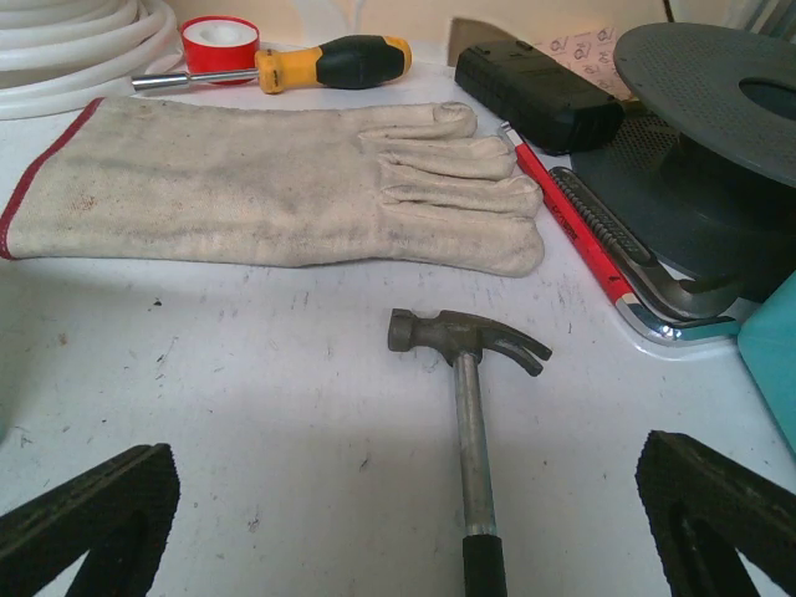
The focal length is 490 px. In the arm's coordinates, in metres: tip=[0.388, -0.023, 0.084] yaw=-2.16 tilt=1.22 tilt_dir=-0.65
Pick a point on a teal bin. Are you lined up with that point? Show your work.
Teal bin: at (766, 338)
Spot straight below the gripper: (362, 561)
Gap right in the image: about 0.168 m
Gap up in the image: about 0.088 m
Image right, in the arm's axes = (cos(yaw), sin(yaw)) = (cos(-2.16), sin(-2.16)) = (-0.556, -0.831)
Image up, in the arm's axes = (-sin(yaw), cos(yaw)) = (0.831, -0.556)
Move = gap right * image right + gap up * image up = 0.168 * (-0.556, -0.831) + 0.088 * (0.831, -0.556) = (-0.020, -0.189) m
New position = tip + move = (0.388, -0.023) + (-0.020, -0.189) = (0.368, -0.212) m
Length of the move = sqrt((-0.020)^2 + (-0.189)^2) = 0.190 m
Lined up (within 0.02 m)? 0.190 >= 0.02, so no
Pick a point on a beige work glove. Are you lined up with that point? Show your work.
Beige work glove: at (158, 179)
Spot straight below the gripper: (362, 561)
Gap right in the image: about -0.108 m
Gap up in the image: about 0.152 m
Image right, in the arm's axes = (cos(yaw), sin(yaw)) = (cos(-2.16), sin(-2.16)) = (-0.556, -0.831)
Image up, in the arm's axes = (-sin(yaw), cos(yaw)) = (0.831, -0.556)
Move = gap right * image right + gap up * image up = -0.108 * (-0.556, -0.831) + 0.152 * (0.831, -0.556) = (0.186, 0.005) m
New position = tip + move = (0.388, -0.023) + (0.186, 0.005) = (0.574, -0.018) m
Length of the move = sqrt(0.186^2 + 0.005^2) = 0.186 m
Lined up (within 0.02 m)? 0.186 >= 0.02, so no
